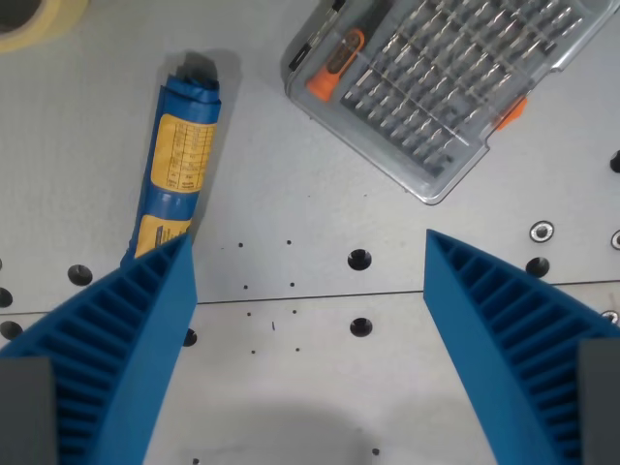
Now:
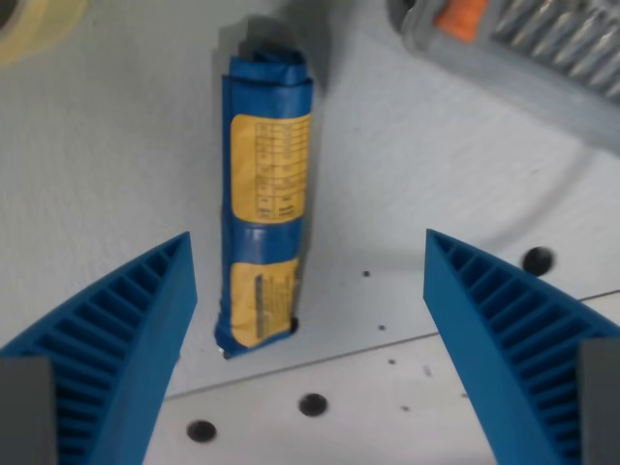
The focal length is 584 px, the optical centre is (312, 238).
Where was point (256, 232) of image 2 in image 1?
[164, 195]
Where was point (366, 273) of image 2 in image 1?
[240, 244]
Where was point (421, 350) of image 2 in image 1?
[271, 309]
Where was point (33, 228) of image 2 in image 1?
[2, 161]
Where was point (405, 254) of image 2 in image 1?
[270, 236]
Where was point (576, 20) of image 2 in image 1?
[396, 102]
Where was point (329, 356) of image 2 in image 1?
[204, 301]
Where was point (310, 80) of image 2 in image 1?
[219, 102]
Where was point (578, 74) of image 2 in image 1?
[395, 136]
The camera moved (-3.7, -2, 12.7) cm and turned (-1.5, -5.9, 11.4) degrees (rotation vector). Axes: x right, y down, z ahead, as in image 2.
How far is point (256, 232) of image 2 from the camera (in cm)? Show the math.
In image 1: (164, 195)
Lens distortion: small
With the camera's turn undone = (164, 195) rotated by (1.5, 5.9, -11.4) degrees = (219, 204)
Shift in x = 219 - 256 = -37 px
Pixels from centre = 219 - 312 = -93 px
Depth = (focal length * move right - pixels from centre * move ahead) / shift = (584 * (-3.7) - (-93) * 12.7) / (-37) = (-2160.8 - (-1181.1)) / (-37) = -979.7 / (-37) = 26.5 cm
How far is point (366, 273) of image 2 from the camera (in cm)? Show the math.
In image 1: (240, 244)
Lens distortion: small
With the camera's turn undone = (240, 244) rotated by (1.5, 5.9, -11.4) degrees = (301, 237)
Shift in x = 301 - 366 = -65 px
Pixels from centre = 301 - 312 = -11 px
Depth = (focal length * move right - pixels from centre * move ahead) / shift = (584 * (-3.7) - (-11) * 12.7) / (-65) = (-2160.8 - (-139.7)) / (-65) = -2021.1 / (-65) = 31.1 cm
